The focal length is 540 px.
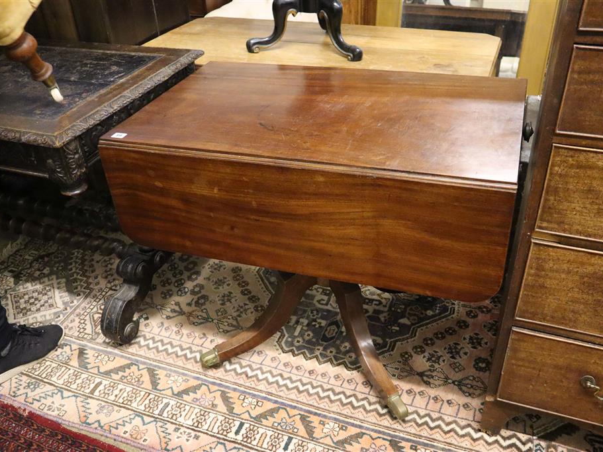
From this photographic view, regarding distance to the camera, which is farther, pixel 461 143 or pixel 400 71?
pixel 400 71

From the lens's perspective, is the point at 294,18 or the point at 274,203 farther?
the point at 294,18

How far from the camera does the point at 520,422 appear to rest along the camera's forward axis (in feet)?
4.25

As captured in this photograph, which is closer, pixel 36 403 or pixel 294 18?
pixel 36 403

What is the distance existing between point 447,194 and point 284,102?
0.51m

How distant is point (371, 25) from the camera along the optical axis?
2.26 metres

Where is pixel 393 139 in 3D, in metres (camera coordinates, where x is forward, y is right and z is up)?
(1.10, 0.19, 0.17)

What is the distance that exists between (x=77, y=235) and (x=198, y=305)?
46 cm

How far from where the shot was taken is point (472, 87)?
51.2 inches

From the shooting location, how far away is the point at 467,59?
5.60 feet

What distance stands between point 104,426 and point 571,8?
51.4 inches

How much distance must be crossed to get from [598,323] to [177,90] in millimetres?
1094

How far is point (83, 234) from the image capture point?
1748 mm

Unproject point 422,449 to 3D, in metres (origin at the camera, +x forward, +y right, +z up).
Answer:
(1.25, 0.28, -0.51)

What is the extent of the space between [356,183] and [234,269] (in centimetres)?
91

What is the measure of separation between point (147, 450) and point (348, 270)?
65 cm

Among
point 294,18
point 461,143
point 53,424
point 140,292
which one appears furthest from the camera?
point 294,18

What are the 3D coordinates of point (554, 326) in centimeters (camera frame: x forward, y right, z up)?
(105, 49, -19)

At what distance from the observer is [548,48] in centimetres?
217

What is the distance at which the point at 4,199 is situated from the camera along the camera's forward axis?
185 cm

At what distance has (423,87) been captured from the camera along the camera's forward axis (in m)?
1.33

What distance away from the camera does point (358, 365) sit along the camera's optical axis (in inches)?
57.5

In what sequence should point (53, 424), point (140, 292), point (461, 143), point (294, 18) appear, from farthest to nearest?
point (294, 18) > point (140, 292) > point (53, 424) > point (461, 143)
